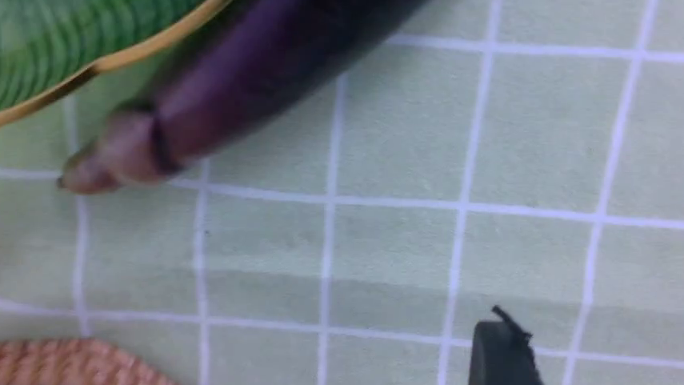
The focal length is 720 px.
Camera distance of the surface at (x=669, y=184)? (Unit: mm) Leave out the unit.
215

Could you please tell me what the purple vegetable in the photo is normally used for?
It is normally cooked and eaten as food.

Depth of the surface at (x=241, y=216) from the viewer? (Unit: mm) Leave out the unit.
231

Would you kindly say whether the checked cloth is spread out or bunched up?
Spread out

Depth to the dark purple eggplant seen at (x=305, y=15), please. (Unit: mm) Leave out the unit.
171

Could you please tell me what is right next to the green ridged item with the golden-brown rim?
An eggplant is right next to it.

